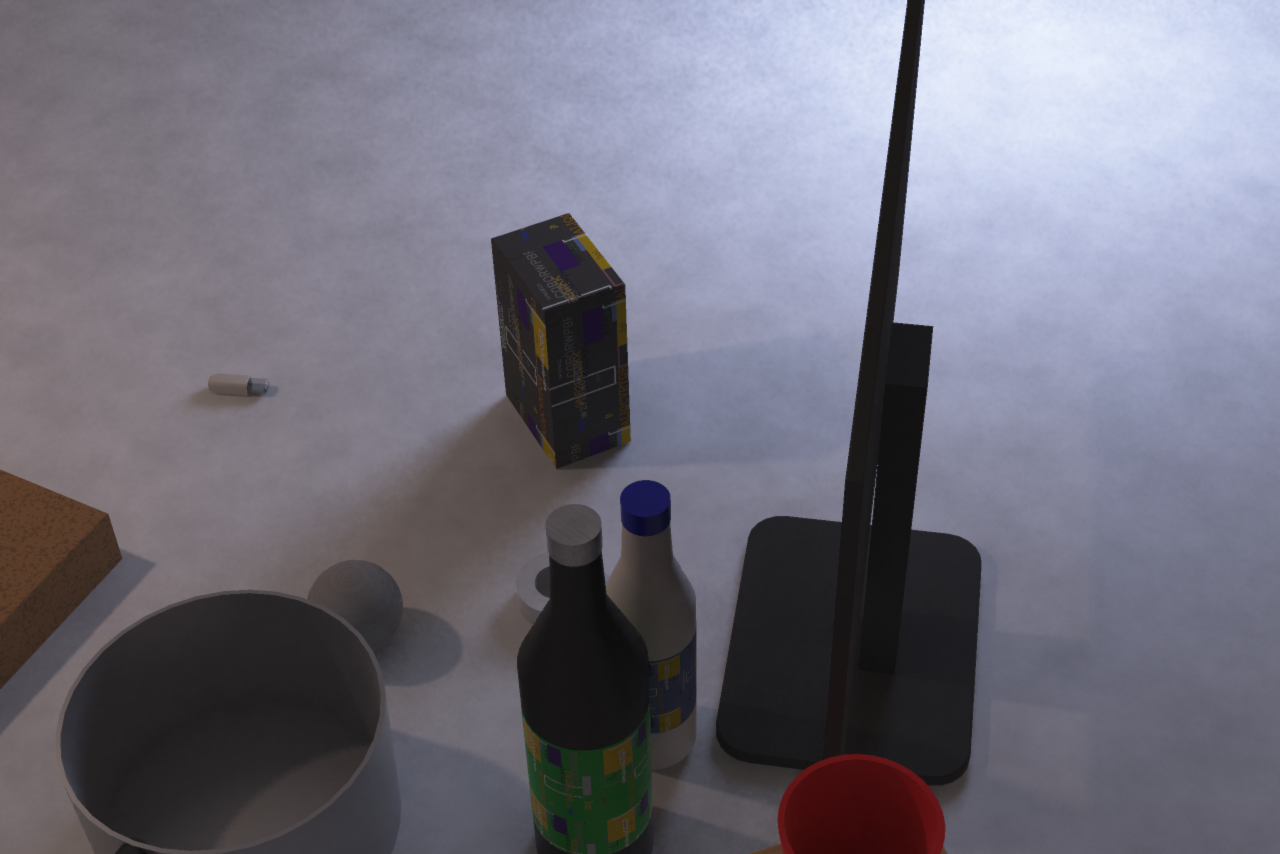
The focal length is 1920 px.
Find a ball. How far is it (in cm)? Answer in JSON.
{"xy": [361, 599], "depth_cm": 130.7}
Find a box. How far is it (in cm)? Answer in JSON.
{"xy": [563, 339], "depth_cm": 138.9}
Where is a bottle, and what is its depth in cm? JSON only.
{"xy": [659, 616], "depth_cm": 117.4}
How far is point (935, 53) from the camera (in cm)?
186.7
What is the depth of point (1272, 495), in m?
1.440
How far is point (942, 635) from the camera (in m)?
1.339
